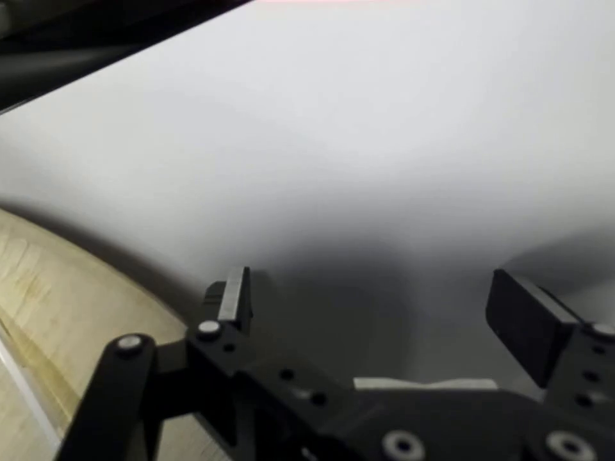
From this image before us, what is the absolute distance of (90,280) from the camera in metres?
0.17

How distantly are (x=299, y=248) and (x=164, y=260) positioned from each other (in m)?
0.06

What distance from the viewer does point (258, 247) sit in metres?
0.17

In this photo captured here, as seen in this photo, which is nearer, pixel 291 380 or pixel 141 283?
pixel 291 380

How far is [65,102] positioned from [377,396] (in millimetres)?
146

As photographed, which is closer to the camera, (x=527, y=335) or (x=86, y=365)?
(x=527, y=335)

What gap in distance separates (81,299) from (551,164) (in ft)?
0.59

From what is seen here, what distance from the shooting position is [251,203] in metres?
0.16

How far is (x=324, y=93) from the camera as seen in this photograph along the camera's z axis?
146mm

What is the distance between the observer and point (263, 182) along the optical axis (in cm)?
15.9

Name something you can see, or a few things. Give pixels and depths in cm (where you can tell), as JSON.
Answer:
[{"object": "pale strip", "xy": [421, 385]}, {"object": "round wooden plate", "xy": [69, 300], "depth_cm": 17.5}, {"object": "white spoon", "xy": [6, 351], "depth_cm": 18.0}]

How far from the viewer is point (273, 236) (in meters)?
0.17

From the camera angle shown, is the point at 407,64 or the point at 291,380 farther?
the point at 407,64

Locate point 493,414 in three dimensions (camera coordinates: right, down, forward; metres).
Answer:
(0.034, 0.034, 0.082)

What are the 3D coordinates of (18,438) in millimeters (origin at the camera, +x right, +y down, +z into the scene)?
(-134, 96, 195)

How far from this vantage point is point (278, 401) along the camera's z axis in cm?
8.2

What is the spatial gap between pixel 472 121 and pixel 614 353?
0.252 feet

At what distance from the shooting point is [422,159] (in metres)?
0.15
